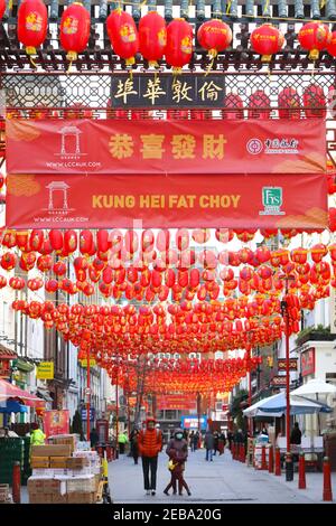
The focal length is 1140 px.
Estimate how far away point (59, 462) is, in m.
21.453
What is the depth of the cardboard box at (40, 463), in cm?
2153.1
